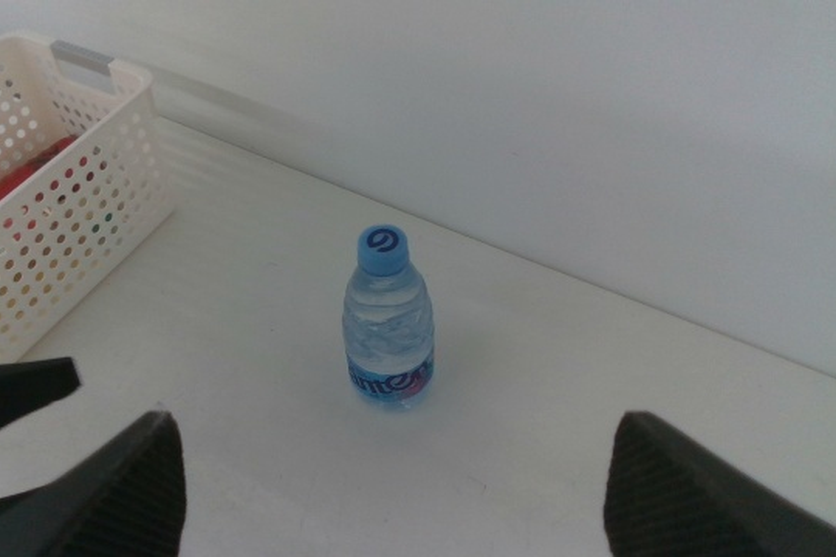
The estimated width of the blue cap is 3.0 centimeters.
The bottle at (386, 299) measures 6.0 centimeters across.
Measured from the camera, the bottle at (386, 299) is 45.0 centimeters away.
